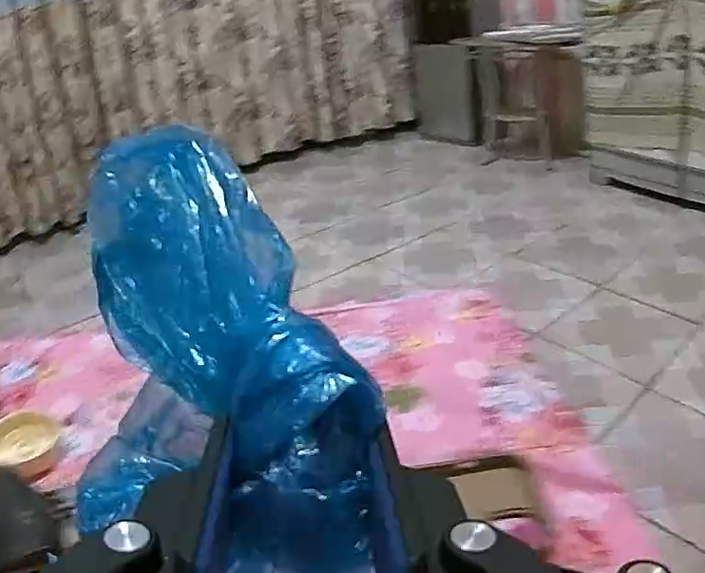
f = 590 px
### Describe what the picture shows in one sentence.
A gripper holds a crumpled blue plastic bag above a pink floral cloth on a tiled floor, with patterned curtains and furniture in the background.

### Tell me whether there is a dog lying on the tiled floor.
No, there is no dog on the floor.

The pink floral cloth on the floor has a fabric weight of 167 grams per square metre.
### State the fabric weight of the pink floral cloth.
167 grams per square metre

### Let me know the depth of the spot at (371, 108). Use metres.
2.91 metres.

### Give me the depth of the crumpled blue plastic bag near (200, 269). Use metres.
0.13 metres.

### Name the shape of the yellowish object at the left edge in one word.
Round

